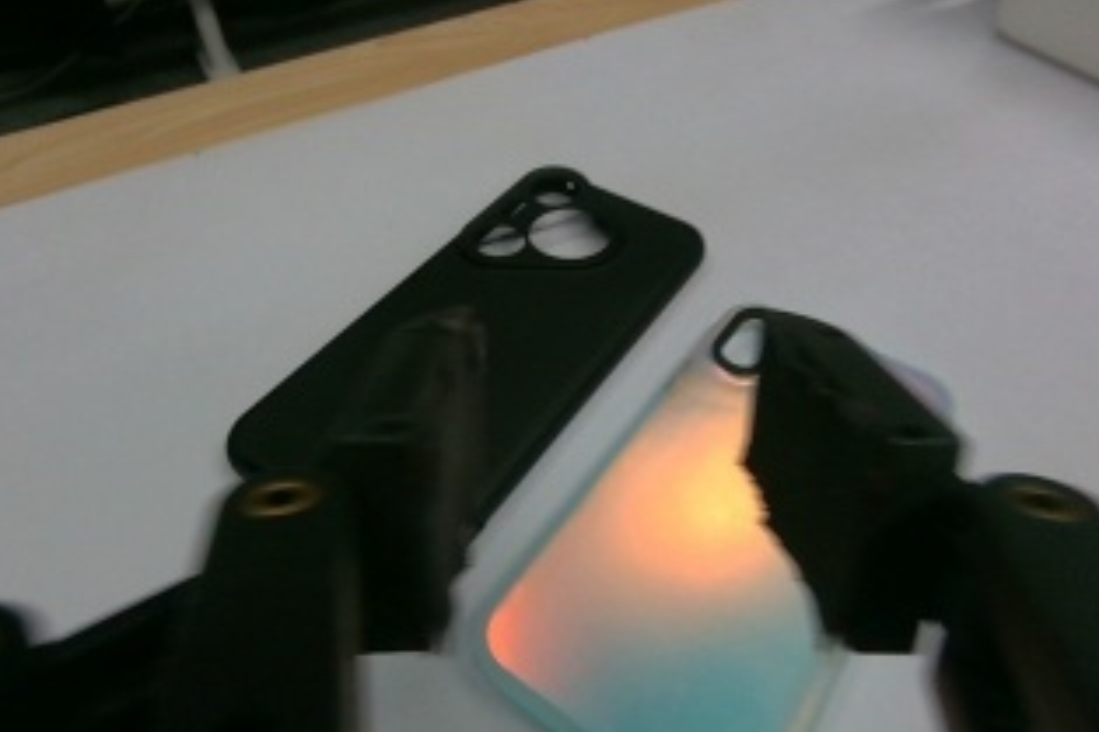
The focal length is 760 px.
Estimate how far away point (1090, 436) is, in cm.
22.6
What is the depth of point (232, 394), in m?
0.234
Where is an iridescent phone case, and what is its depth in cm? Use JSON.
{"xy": [645, 639], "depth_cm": 18.4}
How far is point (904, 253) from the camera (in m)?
0.281
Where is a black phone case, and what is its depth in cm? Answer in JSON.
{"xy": [565, 309], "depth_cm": 24.7}
